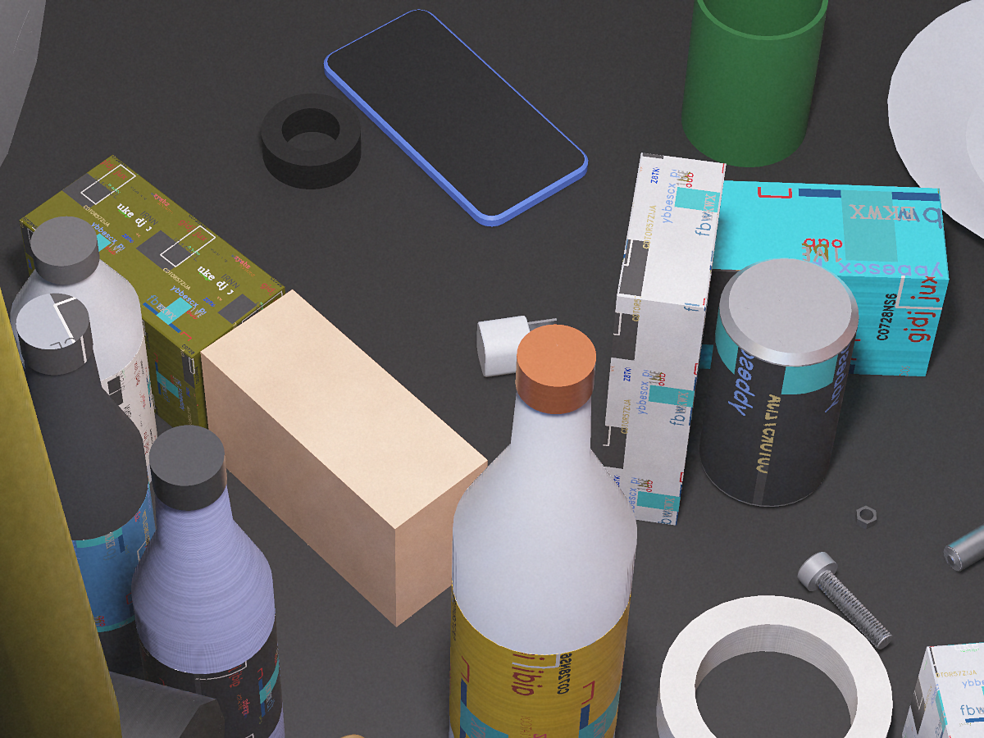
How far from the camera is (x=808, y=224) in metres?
1.330

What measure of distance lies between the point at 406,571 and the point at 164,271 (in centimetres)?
19.9

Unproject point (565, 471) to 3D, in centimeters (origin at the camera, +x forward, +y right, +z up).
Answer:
(102.5, 2.9, -4.0)

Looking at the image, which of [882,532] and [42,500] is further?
[882,532]

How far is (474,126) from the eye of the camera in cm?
146.5

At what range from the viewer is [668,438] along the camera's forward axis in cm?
125.5

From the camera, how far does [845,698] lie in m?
1.250

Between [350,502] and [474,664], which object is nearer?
[474,664]

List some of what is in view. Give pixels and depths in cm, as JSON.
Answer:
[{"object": "bottle", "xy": [542, 564], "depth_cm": 104.9}]

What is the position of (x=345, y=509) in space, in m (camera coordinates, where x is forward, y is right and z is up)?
(1.237, -0.069, -0.066)

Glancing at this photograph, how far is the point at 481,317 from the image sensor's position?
4.564ft

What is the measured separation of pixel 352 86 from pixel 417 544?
1.151ft

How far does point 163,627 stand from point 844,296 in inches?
14.42

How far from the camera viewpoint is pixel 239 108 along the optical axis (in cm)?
148.1

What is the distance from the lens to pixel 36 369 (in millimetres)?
1090

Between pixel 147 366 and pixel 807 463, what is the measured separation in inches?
12.82

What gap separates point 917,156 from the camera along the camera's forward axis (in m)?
1.442

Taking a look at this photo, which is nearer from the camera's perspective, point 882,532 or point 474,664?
point 474,664
